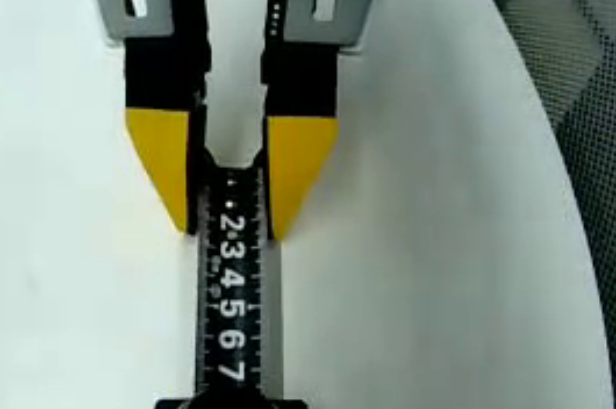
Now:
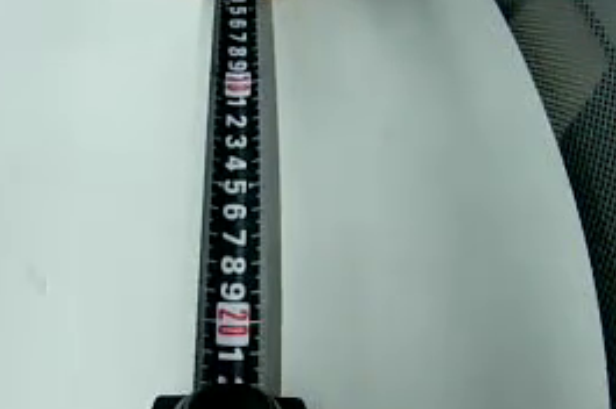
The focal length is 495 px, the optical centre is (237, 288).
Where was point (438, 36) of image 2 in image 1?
[429, 27]
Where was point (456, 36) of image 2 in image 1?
[448, 26]
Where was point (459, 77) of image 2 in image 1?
[451, 69]
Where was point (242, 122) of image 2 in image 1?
moved
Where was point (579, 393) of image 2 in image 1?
[581, 388]
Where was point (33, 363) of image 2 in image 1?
[27, 372]
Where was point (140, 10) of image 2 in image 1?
hidden
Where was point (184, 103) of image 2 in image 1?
hidden
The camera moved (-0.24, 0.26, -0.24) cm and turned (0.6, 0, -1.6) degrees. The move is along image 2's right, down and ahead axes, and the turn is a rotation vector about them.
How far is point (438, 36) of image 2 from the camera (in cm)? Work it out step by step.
Match in image 1: (429, 27)
Lens distortion: too large to triangulate
Depth by eye ≈ 22.1 cm
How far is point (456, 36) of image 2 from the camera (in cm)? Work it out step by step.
Match in image 1: (448, 26)
Lens distortion: too large to triangulate
Depth by eye ≈ 22.2 cm
